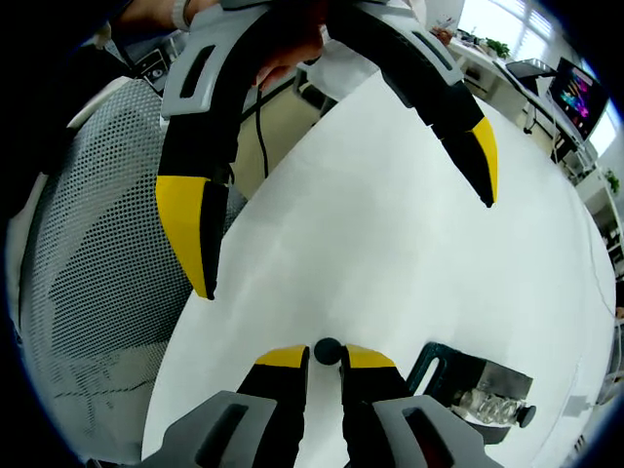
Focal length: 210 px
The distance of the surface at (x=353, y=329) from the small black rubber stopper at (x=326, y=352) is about three centimetres.
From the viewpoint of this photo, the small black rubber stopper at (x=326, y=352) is twelve centimetres away.
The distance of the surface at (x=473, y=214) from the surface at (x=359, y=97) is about twenty centimetres.
